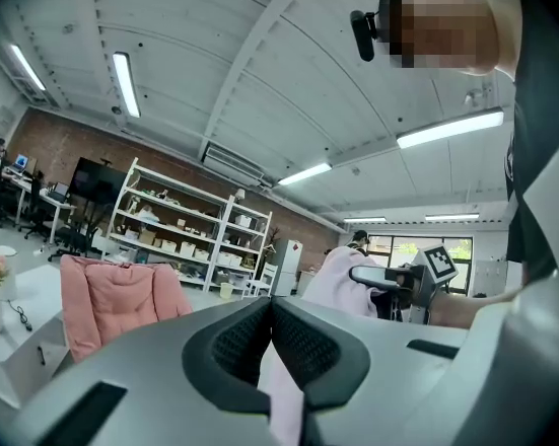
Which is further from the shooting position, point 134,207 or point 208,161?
point 208,161

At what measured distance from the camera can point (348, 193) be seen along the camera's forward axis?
395.5cm

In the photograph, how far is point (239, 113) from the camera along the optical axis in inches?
84.51

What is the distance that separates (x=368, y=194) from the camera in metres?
3.708

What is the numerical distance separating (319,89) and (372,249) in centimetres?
595.3

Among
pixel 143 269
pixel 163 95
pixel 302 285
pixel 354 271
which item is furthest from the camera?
pixel 302 285

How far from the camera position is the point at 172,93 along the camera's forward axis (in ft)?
5.731

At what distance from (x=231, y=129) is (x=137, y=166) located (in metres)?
2.027

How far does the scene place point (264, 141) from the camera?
9.116 ft

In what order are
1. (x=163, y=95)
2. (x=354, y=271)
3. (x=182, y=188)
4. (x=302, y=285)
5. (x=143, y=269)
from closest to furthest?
(x=354, y=271) → (x=143, y=269) → (x=163, y=95) → (x=182, y=188) → (x=302, y=285)

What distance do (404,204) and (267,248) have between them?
3.787m

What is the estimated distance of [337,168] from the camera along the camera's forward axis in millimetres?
3071

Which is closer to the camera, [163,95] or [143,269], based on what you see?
[143,269]

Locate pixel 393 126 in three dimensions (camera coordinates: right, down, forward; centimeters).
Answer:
(159.2, -133.7, 166.5)

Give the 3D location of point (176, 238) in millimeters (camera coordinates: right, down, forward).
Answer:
(-2385, 367, 3104)

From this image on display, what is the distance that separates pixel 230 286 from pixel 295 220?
309.9 centimetres

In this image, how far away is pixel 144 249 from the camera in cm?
251.0

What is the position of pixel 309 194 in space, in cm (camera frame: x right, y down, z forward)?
(93.1, -88.1, 460.2)

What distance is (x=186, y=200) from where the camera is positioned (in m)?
3.329

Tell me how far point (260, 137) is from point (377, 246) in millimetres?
5776

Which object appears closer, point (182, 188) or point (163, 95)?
point (163, 95)

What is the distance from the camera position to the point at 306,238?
5.536m

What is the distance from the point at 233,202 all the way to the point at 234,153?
3.743 ft
